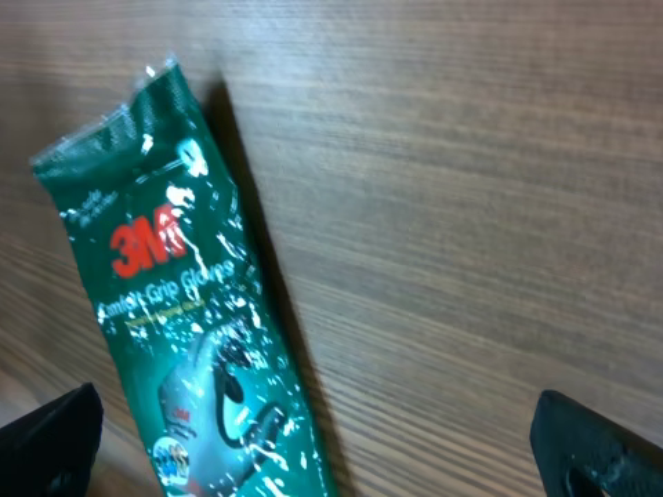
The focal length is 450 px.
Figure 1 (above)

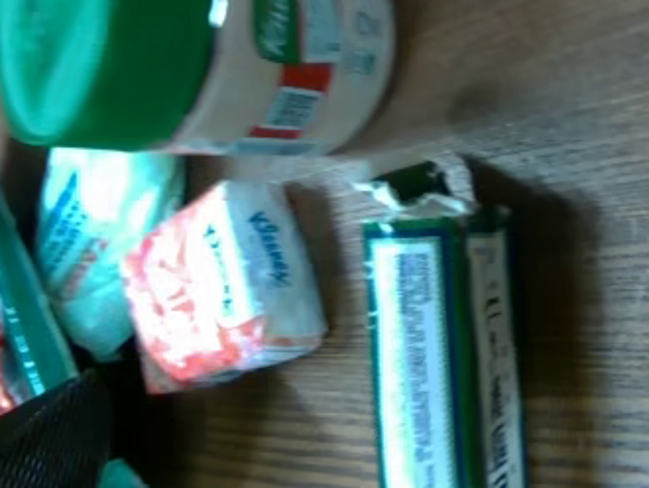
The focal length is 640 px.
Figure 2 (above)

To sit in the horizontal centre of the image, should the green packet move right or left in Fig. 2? left
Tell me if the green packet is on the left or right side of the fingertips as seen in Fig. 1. left
